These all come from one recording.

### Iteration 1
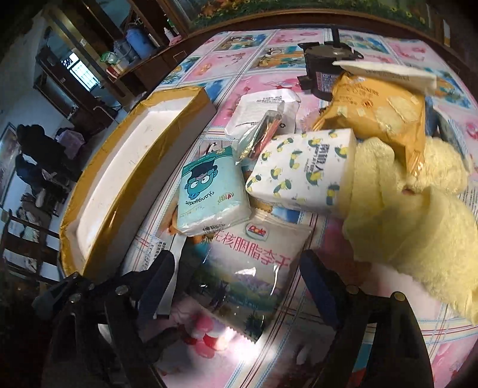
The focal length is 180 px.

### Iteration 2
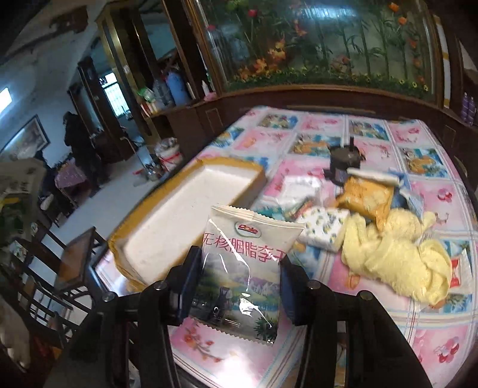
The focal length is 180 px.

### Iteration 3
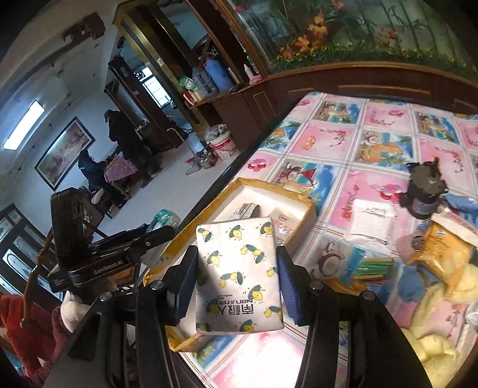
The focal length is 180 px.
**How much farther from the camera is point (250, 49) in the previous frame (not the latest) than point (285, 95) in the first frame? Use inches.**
32.8


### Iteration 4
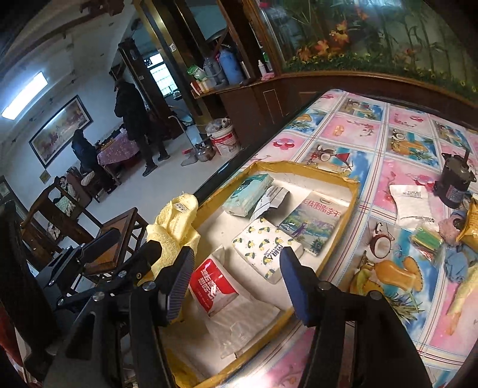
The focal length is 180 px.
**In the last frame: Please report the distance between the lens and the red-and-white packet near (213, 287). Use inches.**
6.9

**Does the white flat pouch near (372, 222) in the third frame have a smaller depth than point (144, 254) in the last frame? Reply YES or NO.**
NO

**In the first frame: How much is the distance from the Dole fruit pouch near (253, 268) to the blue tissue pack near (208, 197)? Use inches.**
2.4

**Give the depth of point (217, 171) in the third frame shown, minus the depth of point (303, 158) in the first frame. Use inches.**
76.8

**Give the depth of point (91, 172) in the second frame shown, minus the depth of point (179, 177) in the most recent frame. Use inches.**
21.3

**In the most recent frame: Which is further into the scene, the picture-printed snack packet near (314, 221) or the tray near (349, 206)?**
picture-printed snack packet

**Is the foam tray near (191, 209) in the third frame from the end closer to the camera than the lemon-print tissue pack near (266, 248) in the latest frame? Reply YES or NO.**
NO

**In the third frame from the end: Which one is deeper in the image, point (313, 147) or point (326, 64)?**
point (326, 64)

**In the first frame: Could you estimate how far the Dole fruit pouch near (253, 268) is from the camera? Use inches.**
4.8

